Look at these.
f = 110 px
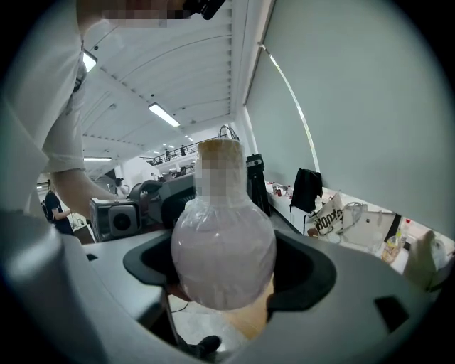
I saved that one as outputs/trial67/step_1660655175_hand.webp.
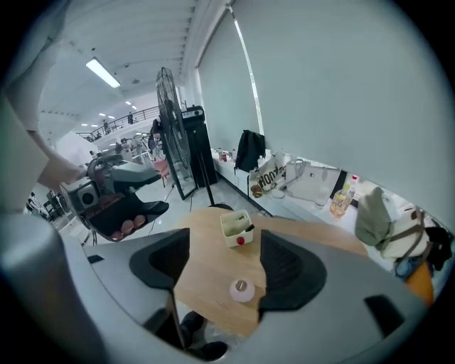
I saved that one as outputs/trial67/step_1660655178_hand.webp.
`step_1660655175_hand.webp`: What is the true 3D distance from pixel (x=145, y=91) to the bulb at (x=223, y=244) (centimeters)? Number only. 278
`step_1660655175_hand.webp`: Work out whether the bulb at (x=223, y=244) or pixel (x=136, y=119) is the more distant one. pixel (x=136, y=119)
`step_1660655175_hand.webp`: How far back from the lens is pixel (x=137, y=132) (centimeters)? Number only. 283
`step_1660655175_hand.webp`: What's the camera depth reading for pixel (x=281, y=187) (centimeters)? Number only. 185
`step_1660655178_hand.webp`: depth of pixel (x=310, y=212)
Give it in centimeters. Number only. 58
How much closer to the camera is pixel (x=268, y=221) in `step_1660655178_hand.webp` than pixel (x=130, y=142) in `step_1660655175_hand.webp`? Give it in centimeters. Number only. 266
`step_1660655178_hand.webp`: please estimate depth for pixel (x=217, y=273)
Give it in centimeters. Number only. 32
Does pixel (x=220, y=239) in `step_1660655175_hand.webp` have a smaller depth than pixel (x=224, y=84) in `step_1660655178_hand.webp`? Yes
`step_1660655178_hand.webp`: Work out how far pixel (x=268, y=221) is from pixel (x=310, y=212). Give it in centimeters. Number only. 33
